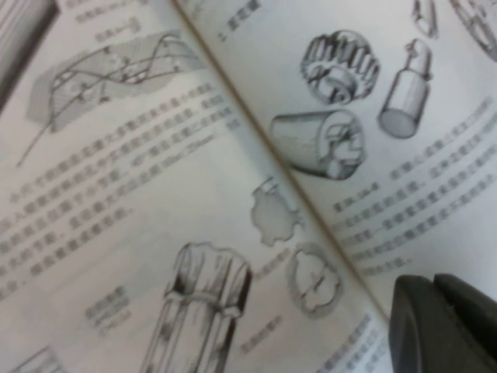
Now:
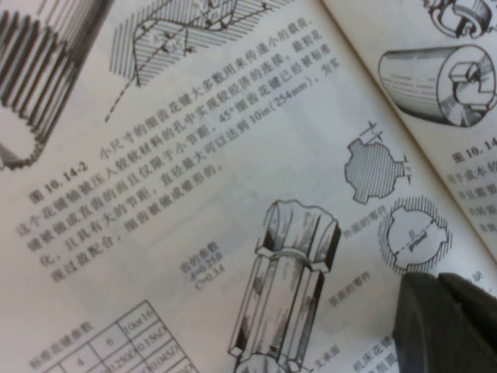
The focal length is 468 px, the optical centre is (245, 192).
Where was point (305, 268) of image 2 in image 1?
[216, 313]
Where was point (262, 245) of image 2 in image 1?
[172, 290]
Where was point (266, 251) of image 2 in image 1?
[176, 295]
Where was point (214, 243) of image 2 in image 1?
[122, 287]
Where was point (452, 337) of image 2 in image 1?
on the gripper
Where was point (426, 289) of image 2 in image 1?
on the gripper
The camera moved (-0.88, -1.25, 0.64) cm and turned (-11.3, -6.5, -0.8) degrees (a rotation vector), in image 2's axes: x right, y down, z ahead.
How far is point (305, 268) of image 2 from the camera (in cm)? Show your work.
Match in image 1: (216, 313)
Lens distortion: small
Without the rotation = (216, 313) rotated by (11.3, 6.5, 0.8) degrees = (268, 218)
Shift in y = 218 - 268 = -50 px
Pixels from centre = 218 - 192 = 26 px
Depth = (focal length · move down - pixels from centre · move ahead) / shift = (468 · (-1.25) - 26 · 0.64) / (-50) = (-585 - 16.64) / (-50) = -601.64 / (-50) = 12.0 cm
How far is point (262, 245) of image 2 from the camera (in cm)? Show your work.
Match in image 1: (172, 290)
Lens distortion: small
Without the rotation = (172, 290) rotated by (11.3, 6.5, 0.8) degrees = (226, 195)
Shift in y = 195 - 245 = -50 px
Pixels from centre = 195 - 192 = 3 px
Depth = (focal length · move down - pixels from centre · move ahead) / shift = (468 · (-1.25) - 3 · 0.64) / (-50) = (-585 - 1.92) / (-50) = -586.92 / (-50) = 11.7 cm
